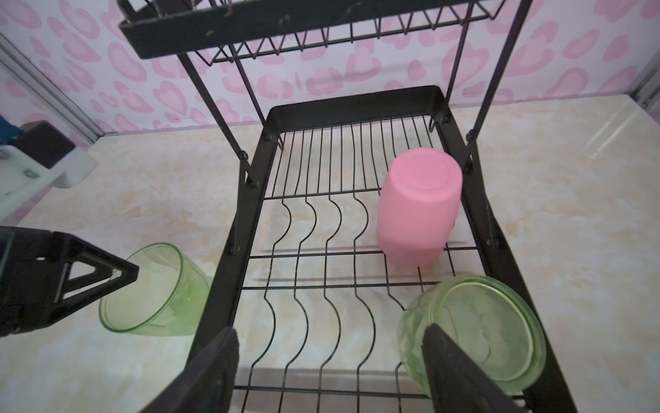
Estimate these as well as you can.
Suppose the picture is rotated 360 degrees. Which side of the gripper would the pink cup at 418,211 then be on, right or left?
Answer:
Right.
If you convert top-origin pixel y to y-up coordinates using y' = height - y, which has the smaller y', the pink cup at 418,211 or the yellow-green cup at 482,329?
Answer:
The yellow-green cup.
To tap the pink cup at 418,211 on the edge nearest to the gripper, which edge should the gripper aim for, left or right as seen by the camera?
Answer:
Left.
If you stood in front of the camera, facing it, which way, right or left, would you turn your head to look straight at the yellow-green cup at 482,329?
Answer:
Left.
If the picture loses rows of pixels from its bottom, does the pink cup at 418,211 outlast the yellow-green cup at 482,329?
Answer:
Yes.
